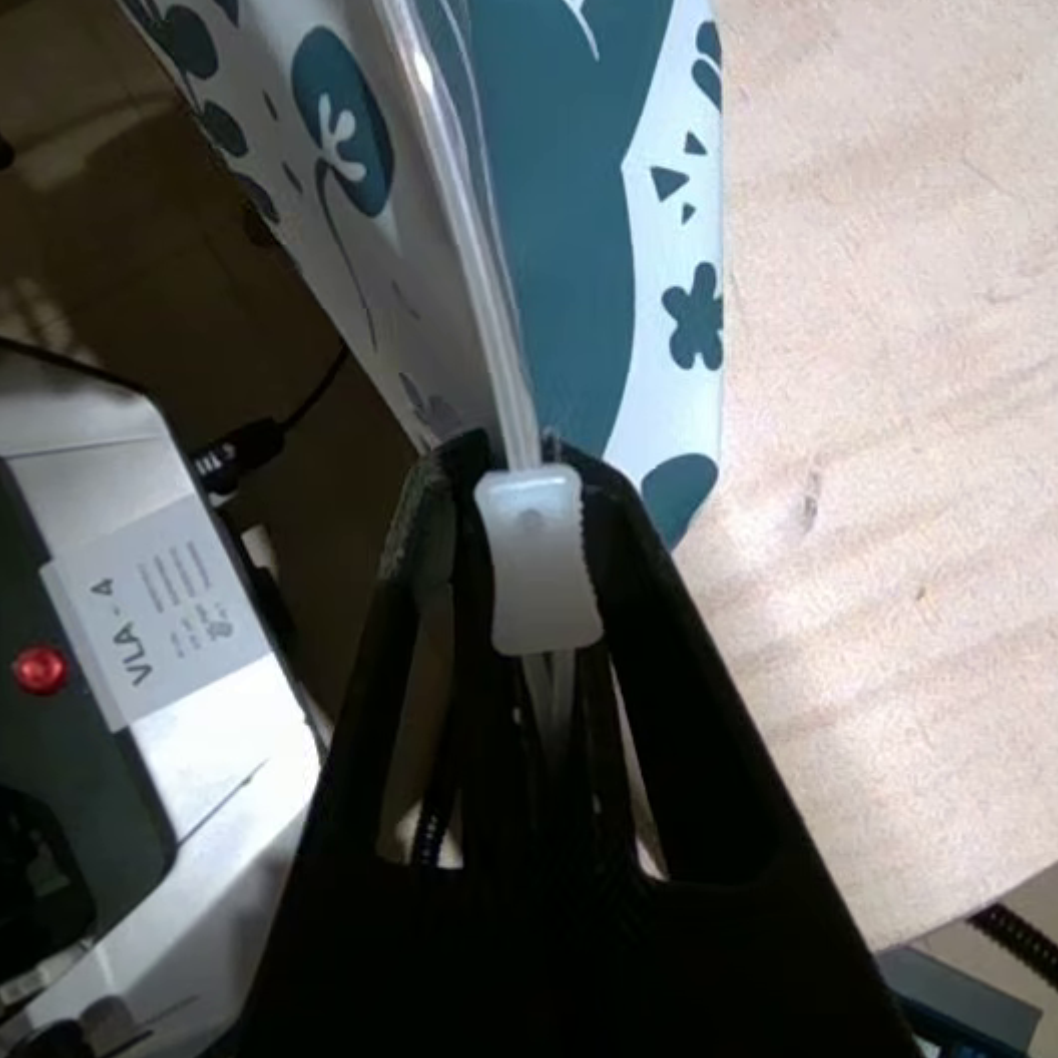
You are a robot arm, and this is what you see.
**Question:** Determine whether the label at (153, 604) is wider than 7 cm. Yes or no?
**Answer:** Yes

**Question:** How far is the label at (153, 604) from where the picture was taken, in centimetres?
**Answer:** 72.0 cm

